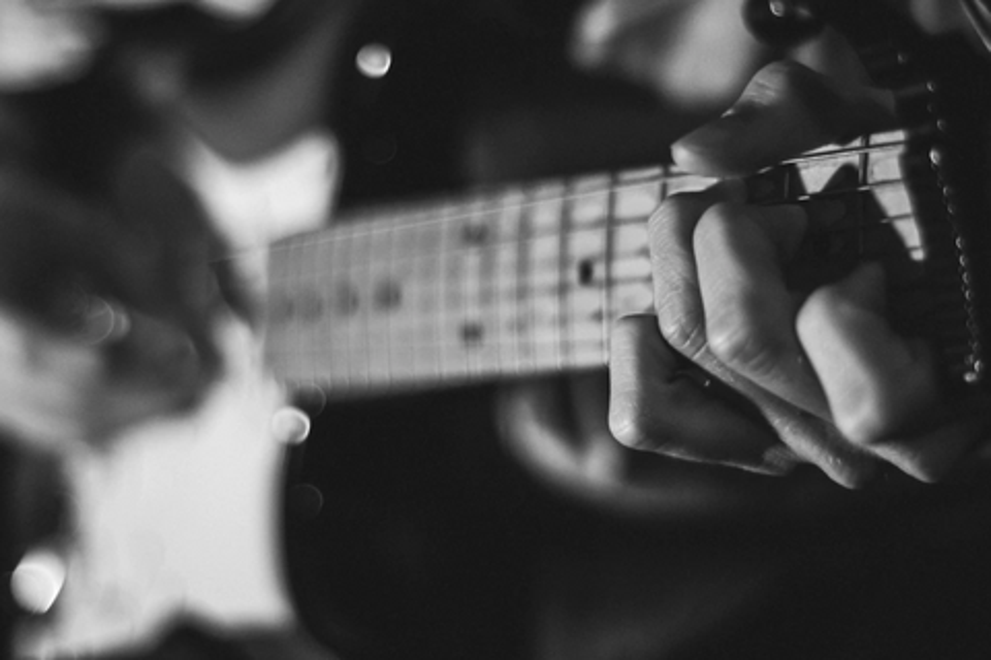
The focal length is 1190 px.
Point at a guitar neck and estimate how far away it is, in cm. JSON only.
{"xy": [502, 277], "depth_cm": 33.4}
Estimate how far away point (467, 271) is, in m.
0.35
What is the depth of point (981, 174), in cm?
23.5
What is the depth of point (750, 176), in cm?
24.8
